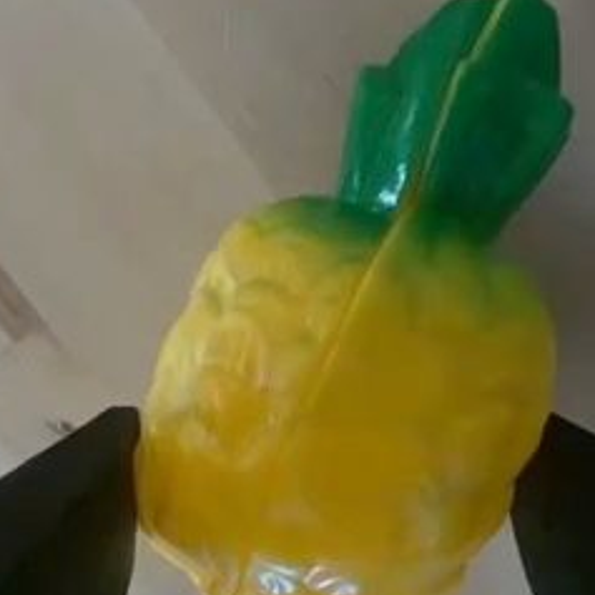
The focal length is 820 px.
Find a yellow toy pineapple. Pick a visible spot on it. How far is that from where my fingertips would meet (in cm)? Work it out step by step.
Where the fingertips would meet: pixel (339, 451), depth ≈ 11.0 cm
Yellow toy pineapple: pixel (345, 418), depth ≈ 8.2 cm
Ahead = object depth - fingertip depth = 8.2 - 11.0 = -2.8 cm
Right of the fingertips ≈ -0.2 cm
Down from the fingertips ≈ -0.8 cm
Distance = sqrt(ahead^2 + right^2 + down^2) = sqrt((-2.8)^2 + (-0.2)^2 + (-0.8)^2) = 2.9 cm
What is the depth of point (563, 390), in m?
0.121
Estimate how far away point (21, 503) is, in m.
0.075
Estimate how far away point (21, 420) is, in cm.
14.1
